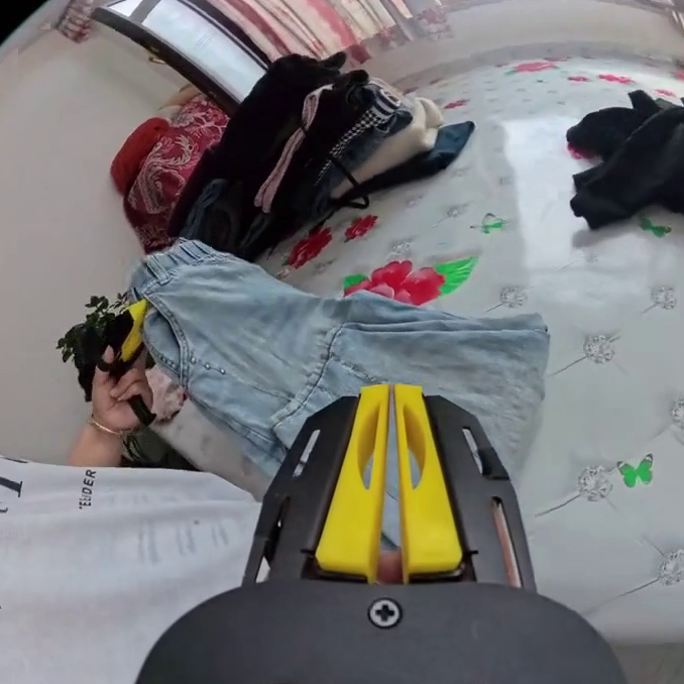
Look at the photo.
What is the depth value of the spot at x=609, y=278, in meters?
The camera is 0.242 meters from the spot at x=609, y=278.
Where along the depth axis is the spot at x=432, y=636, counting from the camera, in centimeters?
The depth is 3.0 centimeters.
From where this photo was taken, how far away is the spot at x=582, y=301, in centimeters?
About 25.4 centimeters from the camera.
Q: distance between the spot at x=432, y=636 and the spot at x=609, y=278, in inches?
Estimated: 15.5 inches.
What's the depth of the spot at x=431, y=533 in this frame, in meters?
The spot at x=431, y=533 sits about 0.054 meters away.
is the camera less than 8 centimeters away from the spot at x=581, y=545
no
